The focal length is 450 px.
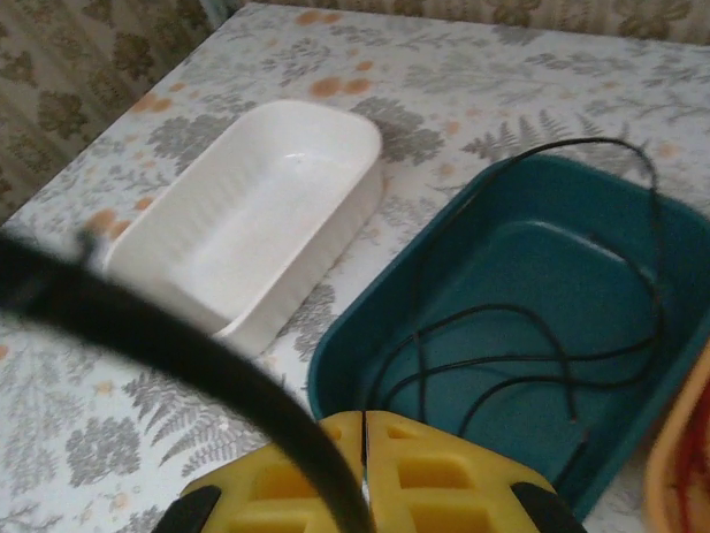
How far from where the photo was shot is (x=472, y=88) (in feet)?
1.546

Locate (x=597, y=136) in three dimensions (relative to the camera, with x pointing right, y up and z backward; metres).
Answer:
(0.216, 0.116, -0.394)

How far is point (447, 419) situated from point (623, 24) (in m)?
0.447

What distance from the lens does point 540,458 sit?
0.269 meters

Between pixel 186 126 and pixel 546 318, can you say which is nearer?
pixel 546 318

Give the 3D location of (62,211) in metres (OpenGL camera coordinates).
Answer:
(-0.351, 0.067, -0.538)

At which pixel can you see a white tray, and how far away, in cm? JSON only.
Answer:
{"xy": [264, 206], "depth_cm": 44.9}

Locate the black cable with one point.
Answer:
(160, 339)

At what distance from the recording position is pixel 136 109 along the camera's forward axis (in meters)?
0.625

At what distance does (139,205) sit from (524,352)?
42.9 centimetres

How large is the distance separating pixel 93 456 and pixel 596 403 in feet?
1.203

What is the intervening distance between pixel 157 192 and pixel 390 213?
0.279m

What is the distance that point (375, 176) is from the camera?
1.220 ft

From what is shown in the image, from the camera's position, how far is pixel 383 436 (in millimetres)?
78

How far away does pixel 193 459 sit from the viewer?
32.7 centimetres

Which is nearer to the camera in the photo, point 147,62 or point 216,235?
point 216,235

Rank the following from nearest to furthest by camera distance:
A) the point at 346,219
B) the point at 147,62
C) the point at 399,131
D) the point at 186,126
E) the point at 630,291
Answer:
the point at 630,291
the point at 346,219
the point at 399,131
the point at 186,126
the point at 147,62

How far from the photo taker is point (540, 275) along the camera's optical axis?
1.091 feet

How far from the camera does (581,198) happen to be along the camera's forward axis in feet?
1.034
